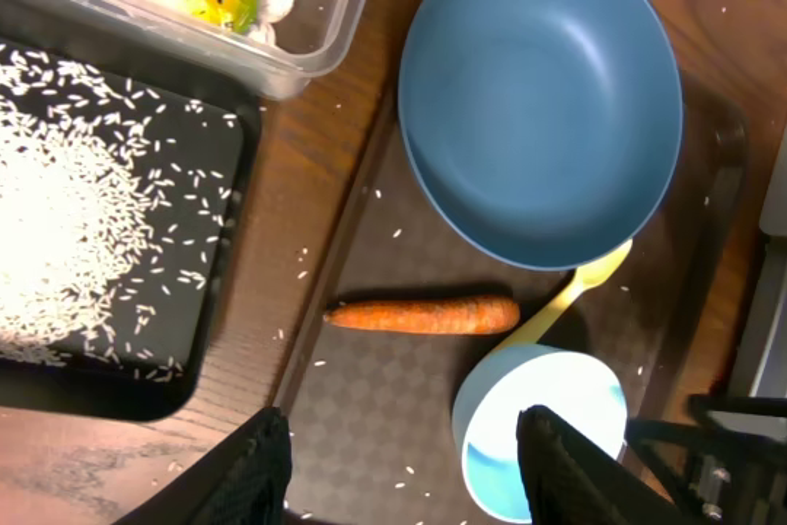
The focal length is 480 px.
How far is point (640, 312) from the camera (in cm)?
38.1
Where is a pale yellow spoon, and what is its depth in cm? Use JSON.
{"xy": [579, 285], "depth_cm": 35.0}
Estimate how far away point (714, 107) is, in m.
0.385
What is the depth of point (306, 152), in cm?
29.8
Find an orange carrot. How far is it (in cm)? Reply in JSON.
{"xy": [486, 314], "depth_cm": 31.5}
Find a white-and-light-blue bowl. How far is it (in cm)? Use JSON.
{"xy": [531, 374], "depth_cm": 32.8}
